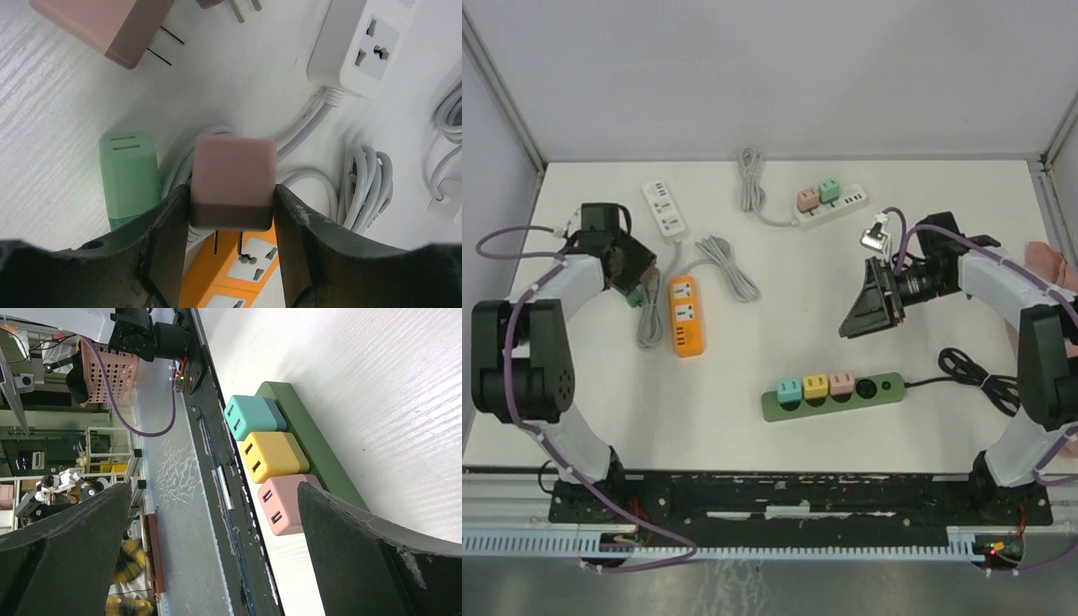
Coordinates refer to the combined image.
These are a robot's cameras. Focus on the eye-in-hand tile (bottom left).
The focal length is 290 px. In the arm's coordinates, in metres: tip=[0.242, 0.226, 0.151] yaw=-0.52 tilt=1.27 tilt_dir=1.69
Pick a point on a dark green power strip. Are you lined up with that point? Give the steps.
Dark green power strip: pixel (318, 450)
Where the gripper would land if it went straight down: (385, 476)
Error right in the picture ≈ -0.050 m
Error up in the picture ≈ 0.019 m
Picture right, in the arm's axes = (cos(yaw), sin(yaw)) = (cos(-0.52), sin(-0.52)) = (0.868, -0.497)
Picture up, in the arm's axes = (-sin(yaw), cos(yaw)) = (0.497, 0.868)
Move = error right × picture right + error up × picture up = -0.050 × (0.868, -0.497) + 0.019 × (0.497, 0.868) = (-0.034, 0.041) m
New position = tip + move = (0.242, 0.226) + (-0.034, 0.041) = (0.208, 0.267) m
Distance to move = √((-0.034)² + 0.041²) = 0.053 m
Lined up (within 0.02 m)? 0.053 ≥ 0.02, so no
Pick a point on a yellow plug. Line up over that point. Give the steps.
Yellow plug: pixel (271, 457)
Where the gripper would land if it went straight down: (385, 476)
Error right in the picture ≈ -0.050 m
Error up in the picture ≈ 0.014 m
Picture right, in the arm's axes = (cos(yaw), sin(yaw)) = (cos(-0.52), sin(-0.52)) = (0.868, -0.497)
Picture up, in the arm's axes = (-sin(yaw), cos(yaw)) = (0.497, 0.868)
Move = error right × picture right + error up × picture up = -0.050 × (0.868, -0.497) + 0.014 × (0.497, 0.868) = (-0.036, 0.037) m
New position = tip + move = (0.242, 0.226) + (-0.036, 0.037) = (0.206, 0.263) m
Distance to move = √((-0.036)² + 0.037²) = 0.052 m
Lined up already (within 0.02 m)? 0.052 ≥ 0.02, so no
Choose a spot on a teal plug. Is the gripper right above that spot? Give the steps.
Teal plug: pixel (251, 416)
Where the gripper would land if it went straight down: (385, 476)
Error right in the picture ≈ -0.077 m
Error up in the picture ≈ 0.048 m
Picture right, in the arm's axes = (cos(yaw), sin(yaw)) = (cos(-0.52), sin(-0.52)) = (0.868, -0.497)
Picture up, in the arm's axes = (-sin(yaw), cos(yaw)) = (0.497, 0.868)
Move = error right × picture right + error up × picture up = -0.077 × (0.868, -0.497) + 0.048 × (0.497, 0.868) = (-0.043, 0.080) m
New position = tip + move = (0.242, 0.226) + (-0.043, 0.080) = (0.199, 0.306) m
Distance to move = √((-0.043)² + 0.080²) = 0.091 m
Lined up (within 0.02 m)? 0.091 ≥ 0.02, so no
